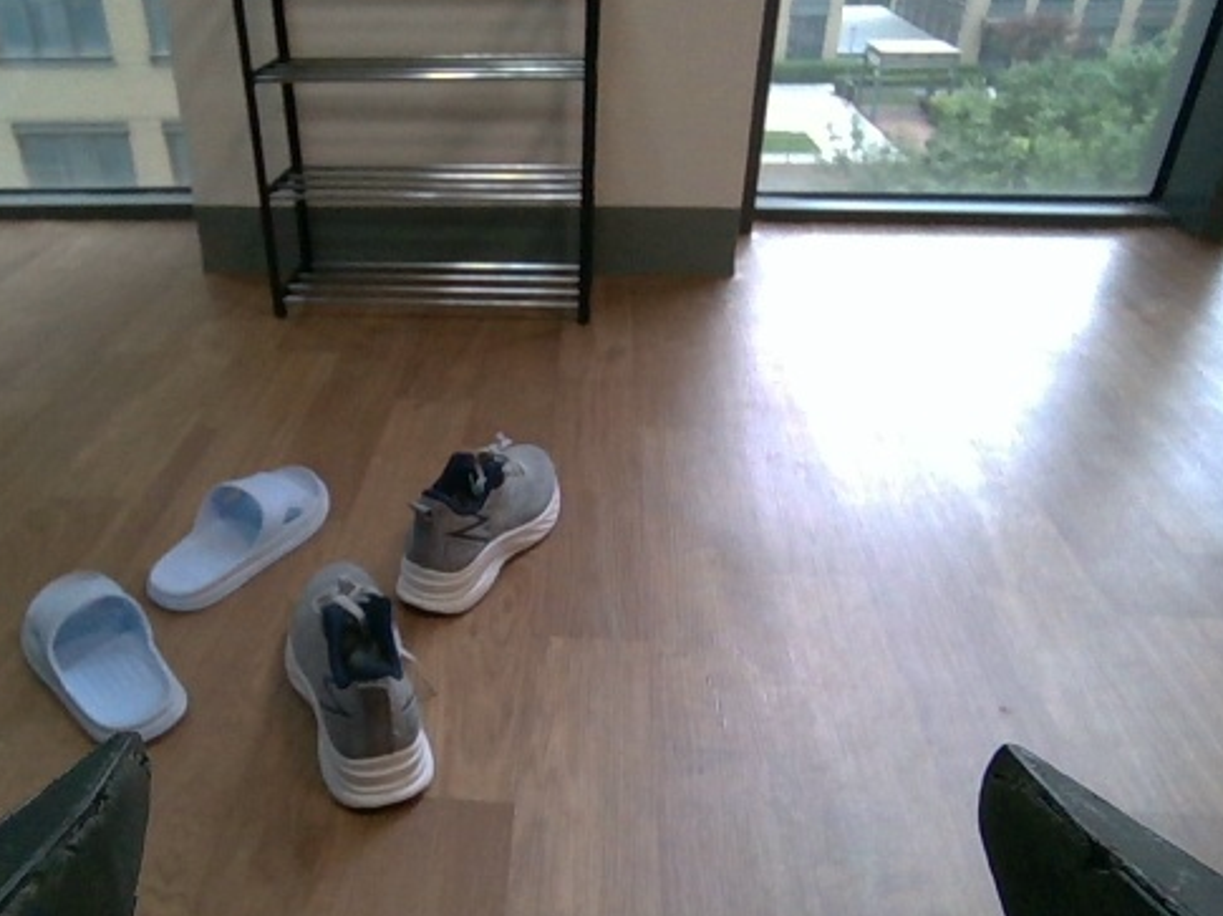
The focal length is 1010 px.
What's the overall length of the slipper at pixel (x=258, y=518) (centimeters)? 21.3
From the camera, how far is the slipper at pixel (x=258, y=518) (centimeters)? 100.9
How far does the rack lie from the point of view of this shot (centimeters)? 172.9
If you measured straight from the sneaker at pixel (x=341, y=657) to the slipper at pixel (x=258, y=518) with a ruler, what would you get (centimeters)? 31.9
Camera-to-sneaker at pixel (x=341, y=657) range (centimeters)? 73.5
